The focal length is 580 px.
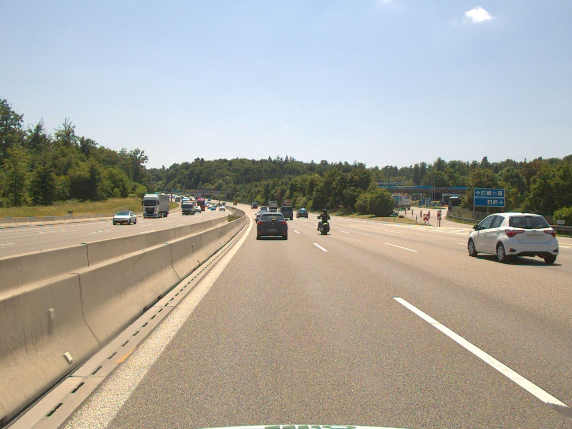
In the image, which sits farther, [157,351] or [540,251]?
[540,251]

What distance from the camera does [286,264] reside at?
1661cm

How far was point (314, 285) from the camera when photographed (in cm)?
1193

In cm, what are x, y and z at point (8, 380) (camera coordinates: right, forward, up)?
(-208, 431, -119)

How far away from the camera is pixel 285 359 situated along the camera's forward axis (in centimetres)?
602

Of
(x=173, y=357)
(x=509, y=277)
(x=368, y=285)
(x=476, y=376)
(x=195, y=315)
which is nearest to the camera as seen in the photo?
(x=476, y=376)

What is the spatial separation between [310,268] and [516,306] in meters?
6.72

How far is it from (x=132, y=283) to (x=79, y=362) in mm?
3032

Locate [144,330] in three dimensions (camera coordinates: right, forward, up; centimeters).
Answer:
(-183, 745, -143)

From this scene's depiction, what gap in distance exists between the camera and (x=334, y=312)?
8.94 meters

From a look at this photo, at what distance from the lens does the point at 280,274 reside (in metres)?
14.1

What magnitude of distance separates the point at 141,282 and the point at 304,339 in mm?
3432

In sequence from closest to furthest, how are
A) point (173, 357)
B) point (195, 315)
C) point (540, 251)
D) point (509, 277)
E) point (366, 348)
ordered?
point (173, 357), point (366, 348), point (195, 315), point (509, 277), point (540, 251)

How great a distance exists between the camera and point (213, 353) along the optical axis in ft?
20.9

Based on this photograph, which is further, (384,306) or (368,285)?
(368,285)

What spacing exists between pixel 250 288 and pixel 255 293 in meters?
0.60

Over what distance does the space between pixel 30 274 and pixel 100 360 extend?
3.92 metres

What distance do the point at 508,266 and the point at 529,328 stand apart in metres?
9.06

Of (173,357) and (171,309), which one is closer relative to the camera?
(173,357)

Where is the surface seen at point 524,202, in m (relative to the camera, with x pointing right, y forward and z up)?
(26.18, 63.67, 1.30)

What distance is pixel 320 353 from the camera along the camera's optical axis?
20.6 ft

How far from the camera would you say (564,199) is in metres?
59.7

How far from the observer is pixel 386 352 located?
640 cm
